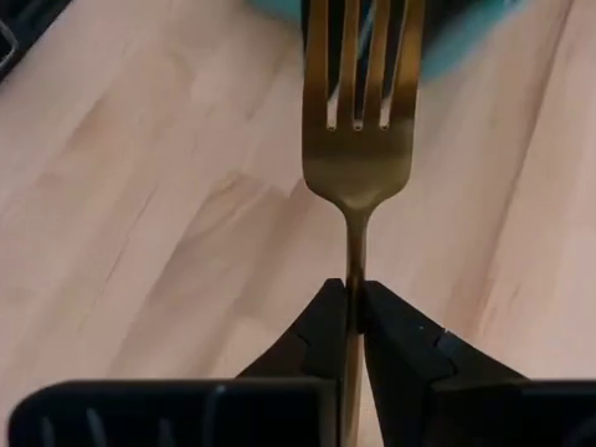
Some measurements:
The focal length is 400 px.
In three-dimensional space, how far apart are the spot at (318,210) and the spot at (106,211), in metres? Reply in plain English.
Measured in 3D, the distance from the spot at (318,210) to the spot at (106,211) is 0.127m.
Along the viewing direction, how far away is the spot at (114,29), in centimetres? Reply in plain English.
The range from the camera to the spot at (114,29) is 28.0cm.
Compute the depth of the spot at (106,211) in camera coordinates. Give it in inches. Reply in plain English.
The distance between the lens and the spot at (106,211) is 9.6in.
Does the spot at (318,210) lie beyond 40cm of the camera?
no
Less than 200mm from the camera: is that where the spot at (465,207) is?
no
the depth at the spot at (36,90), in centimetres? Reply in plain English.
From where the picture was taken, the spot at (36,90) is about 26.3cm away.
